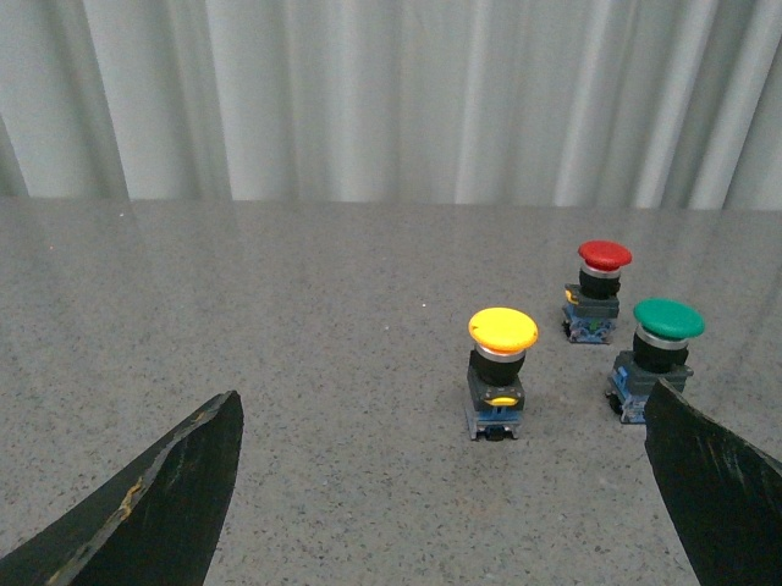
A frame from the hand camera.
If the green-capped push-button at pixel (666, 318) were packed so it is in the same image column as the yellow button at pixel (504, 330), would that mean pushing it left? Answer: yes
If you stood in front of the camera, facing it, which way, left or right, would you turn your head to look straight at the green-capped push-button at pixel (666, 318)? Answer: left
